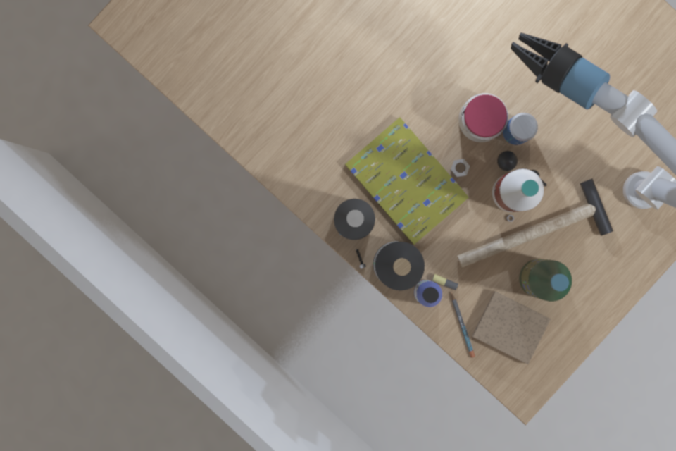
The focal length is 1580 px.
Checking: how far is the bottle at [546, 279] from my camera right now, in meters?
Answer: 2.84
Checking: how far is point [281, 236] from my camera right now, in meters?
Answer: 3.79
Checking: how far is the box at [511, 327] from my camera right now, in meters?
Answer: 3.05
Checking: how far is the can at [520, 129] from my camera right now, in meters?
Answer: 2.94
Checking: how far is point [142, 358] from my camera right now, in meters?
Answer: 3.79
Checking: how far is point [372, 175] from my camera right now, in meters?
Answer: 3.06
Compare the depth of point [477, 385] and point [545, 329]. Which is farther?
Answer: point [477, 385]
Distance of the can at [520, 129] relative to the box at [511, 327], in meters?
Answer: 0.39
